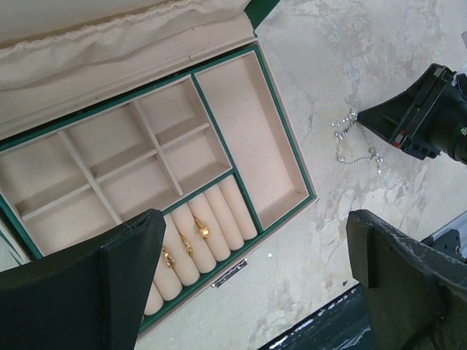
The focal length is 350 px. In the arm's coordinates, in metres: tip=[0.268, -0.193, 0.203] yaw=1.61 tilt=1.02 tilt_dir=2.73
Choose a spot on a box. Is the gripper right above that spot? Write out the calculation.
Box: at (114, 118)
Spot straight below the gripper: (155, 197)
Error right in the image ≈ -0.030 m
Error up in the image ≈ 0.057 m
Image right, in the arm's axes = (cos(yaw), sin(yaw)) = (cos(1.61), sin(1.61)) = (-0.039, 0.999)
Image up, in the arm's axes = (-sin(yaw), cos(yaw)) = (-0.999, -0.039)
Move = error right · image right + error up · image up = -0.030 · (-0.039, 0.999) + 0.057 · (-0.999, -0.039) = (-0.056, -0.032) m
Goal = tip + move = (0.268, -0.193) + (-0.056, -0.032) = (0.212, -0.225) m
Length of the move = √((-0.056)² + (-0.032)²) = 0.064 m
Lined up (within 0.02 m)? 0.064 ≥ 0.02, so no
